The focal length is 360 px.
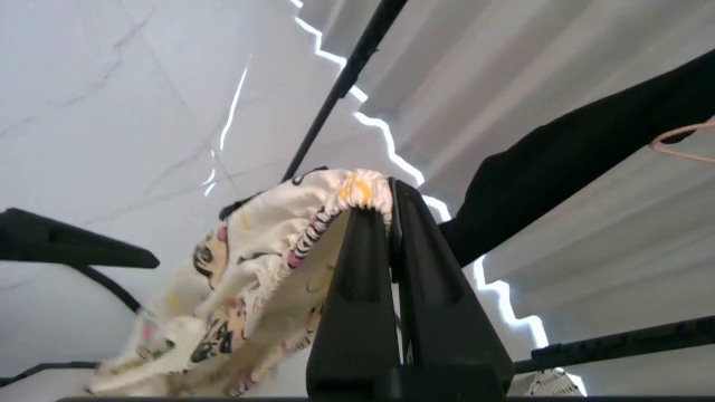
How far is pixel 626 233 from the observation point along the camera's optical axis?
3.392ft

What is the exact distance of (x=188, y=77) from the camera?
117.1 cm

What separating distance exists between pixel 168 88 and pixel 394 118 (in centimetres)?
83.7

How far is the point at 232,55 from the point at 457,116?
845 mm

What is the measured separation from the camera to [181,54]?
1.202m

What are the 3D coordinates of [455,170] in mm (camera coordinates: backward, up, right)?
(-1347, 113, 384)

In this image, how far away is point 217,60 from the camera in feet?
4.144

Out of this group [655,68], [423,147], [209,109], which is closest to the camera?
[655,68]

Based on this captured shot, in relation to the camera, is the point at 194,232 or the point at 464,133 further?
the point at 464,133

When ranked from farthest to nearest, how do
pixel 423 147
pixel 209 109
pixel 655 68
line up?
pixel 423 147, pixel 209 109, pixel 655 68

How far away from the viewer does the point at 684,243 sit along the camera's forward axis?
949mm

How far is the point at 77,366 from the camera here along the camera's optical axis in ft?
2.364

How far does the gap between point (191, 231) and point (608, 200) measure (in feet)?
3.866

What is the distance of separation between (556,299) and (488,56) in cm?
86.9

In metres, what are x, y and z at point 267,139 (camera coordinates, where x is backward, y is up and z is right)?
(-1.209, 0.206, -0.286)

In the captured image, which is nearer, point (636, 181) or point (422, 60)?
point (636, 181)

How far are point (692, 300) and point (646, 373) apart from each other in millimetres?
312

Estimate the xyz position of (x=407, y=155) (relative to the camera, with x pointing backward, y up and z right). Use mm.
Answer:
(-1469, 182, 222)

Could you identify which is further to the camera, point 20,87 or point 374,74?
point 374,74

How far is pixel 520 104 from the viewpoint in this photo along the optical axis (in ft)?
3.637

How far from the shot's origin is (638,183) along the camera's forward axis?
96.8cm

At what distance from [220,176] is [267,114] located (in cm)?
31.6

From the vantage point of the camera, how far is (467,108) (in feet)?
4.073
